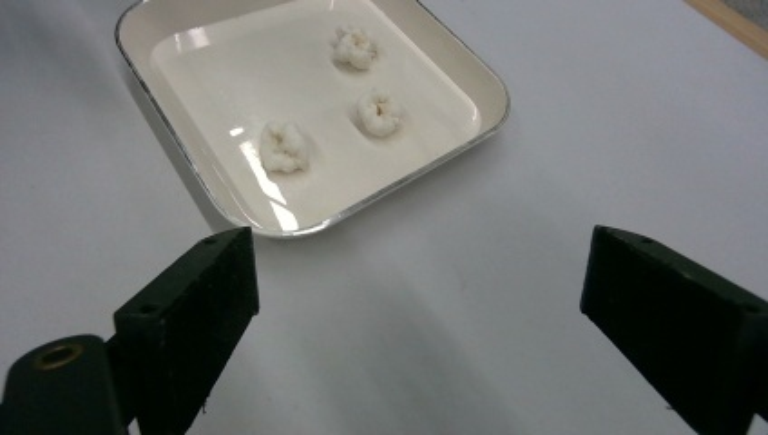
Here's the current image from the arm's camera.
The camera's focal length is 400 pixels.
Q: Which way should the camera turn, right or left, for the white tray located at (236, 67) to still be visible after whatever is at the centre of the current view has left the frame? Answer in JSON.
A: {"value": "left"}
Q: After a pan to centre the white tray located at (236, 67) that stops halfway, on which side of centre does the white tray located at (236, 67) remain, right or left? Answer in JSON.
A: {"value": "left"}
